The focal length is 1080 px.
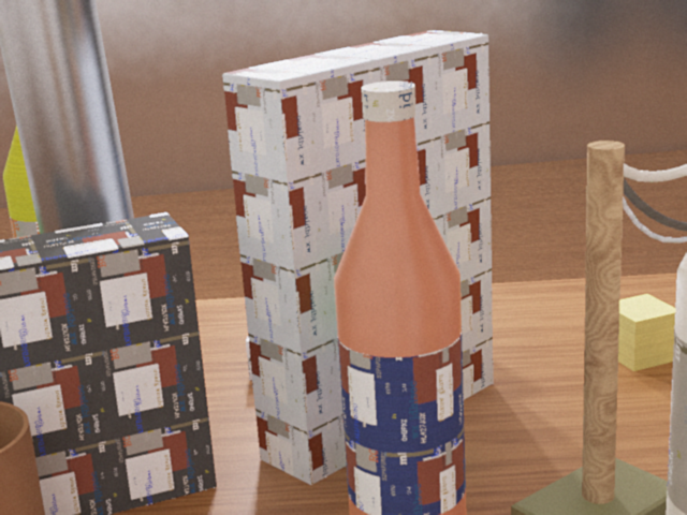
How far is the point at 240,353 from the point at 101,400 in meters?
0.285

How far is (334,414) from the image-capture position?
2.565 feet

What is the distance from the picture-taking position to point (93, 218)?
783 millimetres

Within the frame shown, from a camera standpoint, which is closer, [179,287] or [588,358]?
[588,358]

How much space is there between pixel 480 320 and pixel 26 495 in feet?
1.297

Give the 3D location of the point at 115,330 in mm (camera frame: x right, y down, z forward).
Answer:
(-153, 49, 720)

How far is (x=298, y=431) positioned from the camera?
0.772 m

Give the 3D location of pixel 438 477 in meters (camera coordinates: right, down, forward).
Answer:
(0.058, 0.135, 0.656)

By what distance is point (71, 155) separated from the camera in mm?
764

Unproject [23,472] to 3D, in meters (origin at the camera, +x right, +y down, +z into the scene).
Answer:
(-0.193, 0.130, 0.647)

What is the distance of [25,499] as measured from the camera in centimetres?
65.0

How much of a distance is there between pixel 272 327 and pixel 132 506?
16.2 centimetres

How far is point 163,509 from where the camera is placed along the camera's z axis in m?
0.762

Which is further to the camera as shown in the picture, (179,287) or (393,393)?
(179,287)

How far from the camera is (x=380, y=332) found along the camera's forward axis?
0.621 metres

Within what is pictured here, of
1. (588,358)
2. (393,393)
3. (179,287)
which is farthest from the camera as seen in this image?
(179,287)

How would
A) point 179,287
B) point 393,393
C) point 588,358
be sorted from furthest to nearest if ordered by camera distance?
point 179,287 > point 588,358 > point 393,393

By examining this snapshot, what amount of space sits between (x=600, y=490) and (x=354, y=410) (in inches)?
7.14

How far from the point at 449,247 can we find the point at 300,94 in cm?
20.4

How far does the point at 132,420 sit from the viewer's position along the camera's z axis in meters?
0.744

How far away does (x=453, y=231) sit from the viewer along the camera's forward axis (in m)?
0.837

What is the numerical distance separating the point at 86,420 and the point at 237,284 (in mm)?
2218
